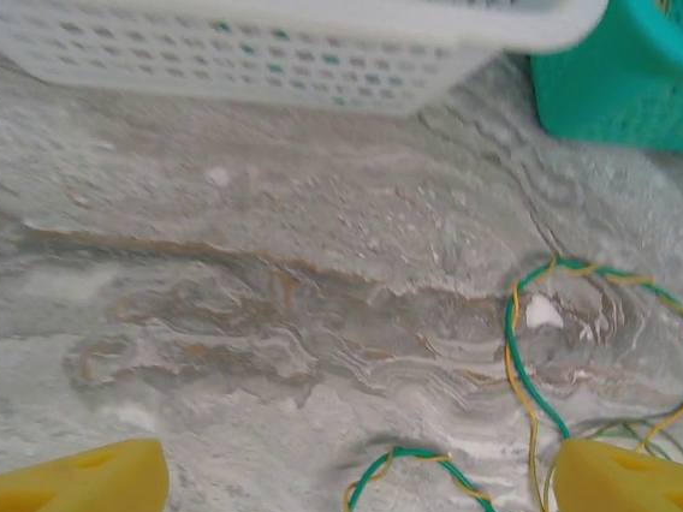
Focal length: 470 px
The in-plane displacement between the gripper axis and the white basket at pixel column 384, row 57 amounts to 0.9 cm to the right and 7.4 cm up.
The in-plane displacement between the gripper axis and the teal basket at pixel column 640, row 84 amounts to 12.1 cm to the right and 6.5 cm up.
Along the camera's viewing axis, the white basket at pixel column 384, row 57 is 18.1 cm out.
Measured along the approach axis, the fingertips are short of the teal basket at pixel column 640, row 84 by 15.3 cm.
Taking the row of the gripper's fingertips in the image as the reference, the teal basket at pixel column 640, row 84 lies above it.
